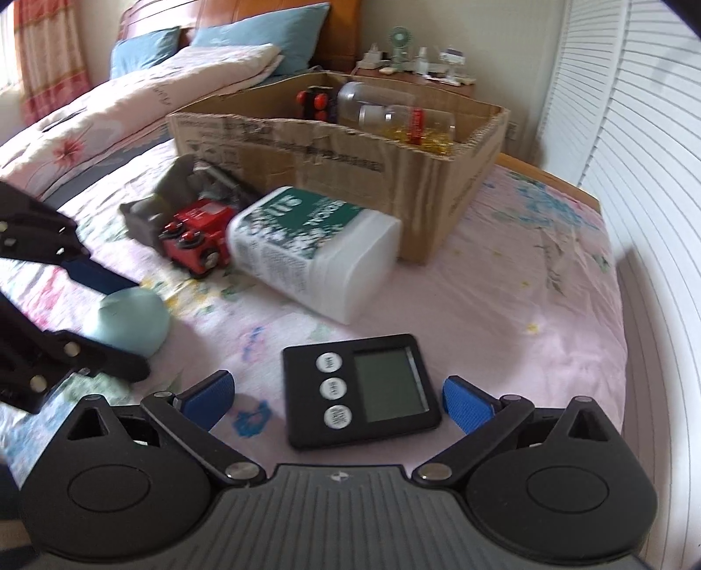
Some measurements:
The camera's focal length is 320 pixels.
Estimate how far the black digital timer at (363, 390) lies from the spot at pixel (429, 157) in the physical scene. Answer in millimeters. Tell me briefly.
Answer:
Looks like 117 millimetres.
Which of these two is further from the camera: the black digital timer at (363, 390), the spot at pixel (548, 421)? Tell me briefly.
Answer:
The black digital timer at (363, 390).
Ranking the spot at pixel (504, 181) and the spot at pixel (429, 157) by distance from the camera, which comes out farther? Tell me briefly.
Answer:
It's the spot at pixel (504, 181).
Is the distance from the camera to the spot at pixel (564, 192) smaller than the distance from the camera to the spot at pixel (467, 188)?
Answer:
No
how far the spot at pixel (504, 181) from the spot at pixel (564, 192)
Answer in millimeters. Tell me briefly.
Answer:
93 millimetres
Along the viewing direction, how far away is the spot at pixel (377, 151) in millimeters? Tell me briefly.
Answer:
162 millimetres or so.
Less than 300 millimetres from the camera: is that where the spot at pixel (280, 140) is?
Answer:
Yes
